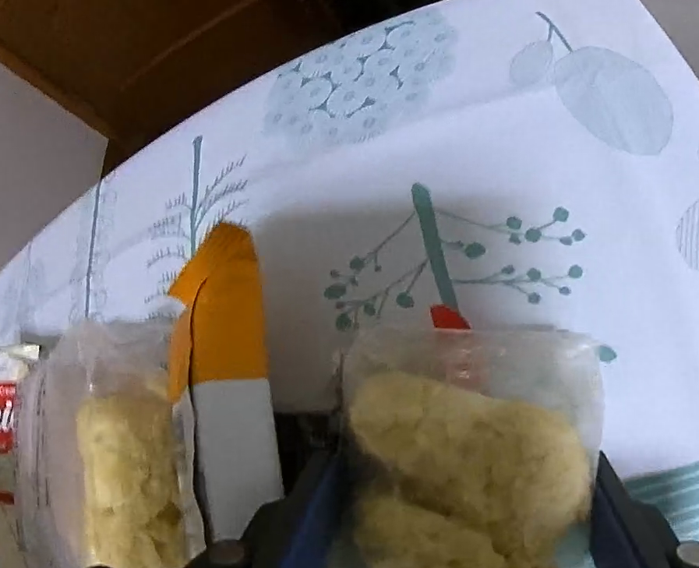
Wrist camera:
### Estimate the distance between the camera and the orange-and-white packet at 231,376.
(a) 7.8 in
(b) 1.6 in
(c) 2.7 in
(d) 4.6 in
(d) 4.6 in

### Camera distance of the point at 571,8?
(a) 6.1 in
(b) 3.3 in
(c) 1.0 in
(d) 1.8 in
(a) 6.1 in

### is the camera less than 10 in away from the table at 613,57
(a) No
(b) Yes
(b) Yes

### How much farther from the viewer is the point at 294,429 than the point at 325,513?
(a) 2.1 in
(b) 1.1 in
(a) 2.1 in

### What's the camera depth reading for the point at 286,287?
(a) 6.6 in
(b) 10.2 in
(a) 6.6 in

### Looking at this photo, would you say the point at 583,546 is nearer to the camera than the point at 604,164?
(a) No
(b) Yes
(b) Yes

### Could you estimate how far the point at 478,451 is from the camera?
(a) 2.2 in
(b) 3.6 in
(b) 3.6 in

